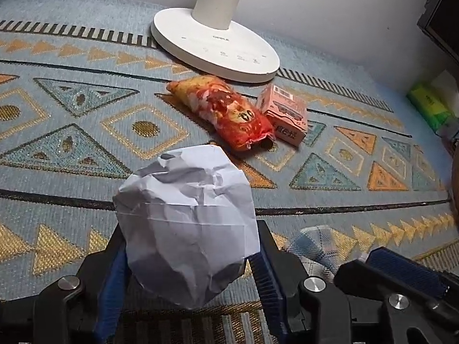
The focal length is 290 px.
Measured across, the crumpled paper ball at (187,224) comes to 45 millimeters.
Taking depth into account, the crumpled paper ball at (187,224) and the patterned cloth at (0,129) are 145 millimeters apart.
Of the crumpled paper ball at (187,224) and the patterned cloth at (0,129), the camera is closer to the crumpled paper ball.
